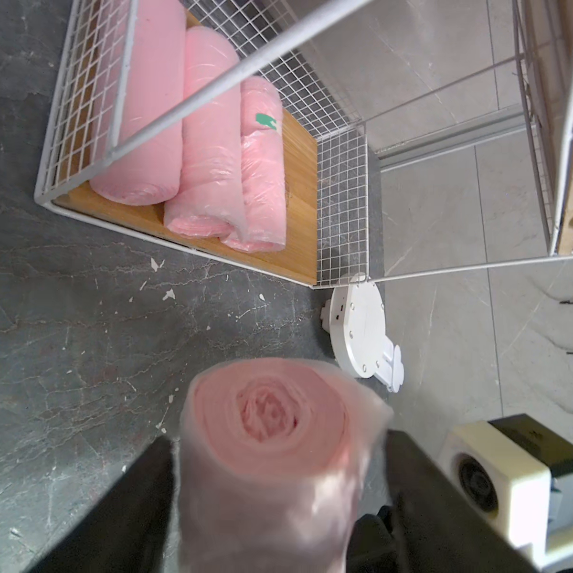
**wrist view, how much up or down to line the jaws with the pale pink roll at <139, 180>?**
Up 5.1 centimetres.

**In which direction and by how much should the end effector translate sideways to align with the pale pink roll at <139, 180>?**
Left 7.9 centimetres.

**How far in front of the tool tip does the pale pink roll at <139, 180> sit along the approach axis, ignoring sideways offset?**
12.1 centimetres.

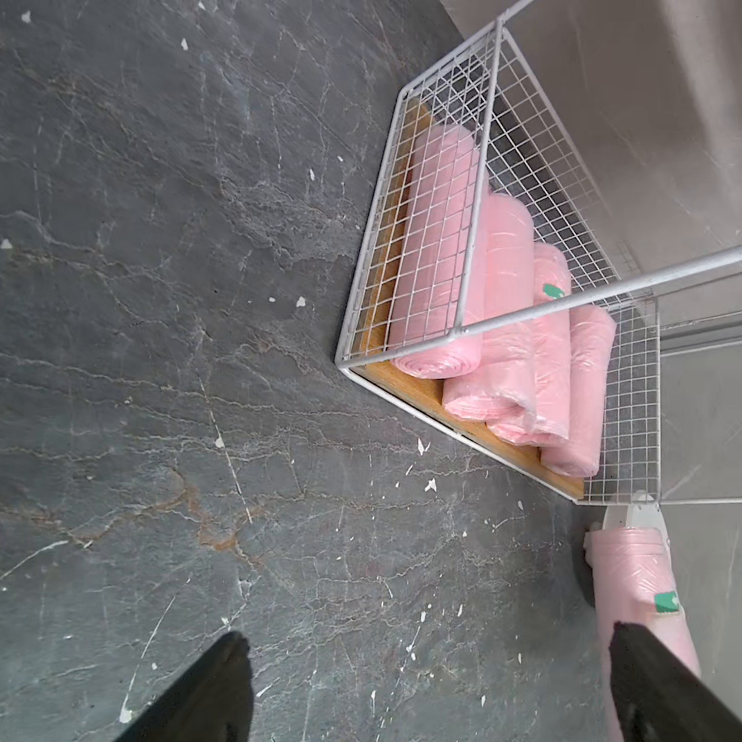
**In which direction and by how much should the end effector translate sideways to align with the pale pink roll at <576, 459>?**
Right 10.9 centimetres.

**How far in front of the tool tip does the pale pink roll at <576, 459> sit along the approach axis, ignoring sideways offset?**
23.6 centimetres.

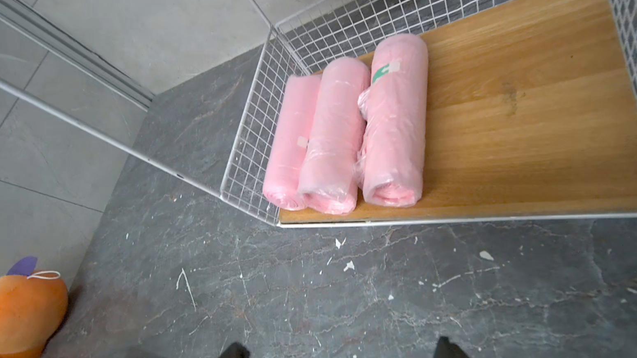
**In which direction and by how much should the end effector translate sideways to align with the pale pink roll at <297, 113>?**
Left 5.3 centimetres.

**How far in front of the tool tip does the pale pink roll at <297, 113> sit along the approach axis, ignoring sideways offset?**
22.1 centimetres.

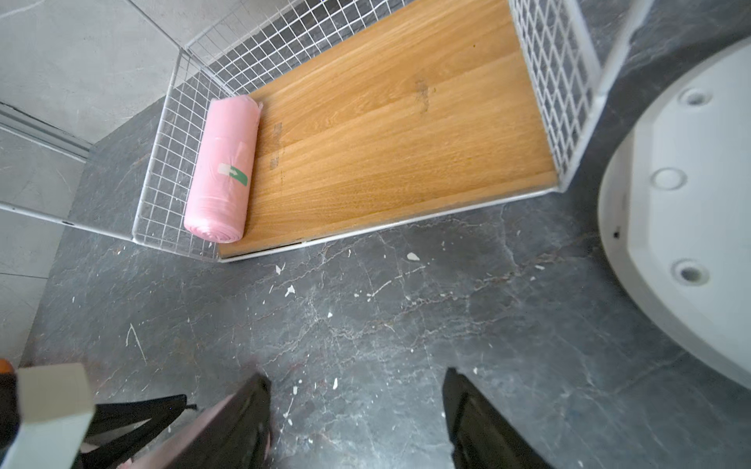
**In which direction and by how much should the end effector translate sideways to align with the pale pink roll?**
Left 12.3 centimetres.

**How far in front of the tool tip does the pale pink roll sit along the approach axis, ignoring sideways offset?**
15.6 centimetres.

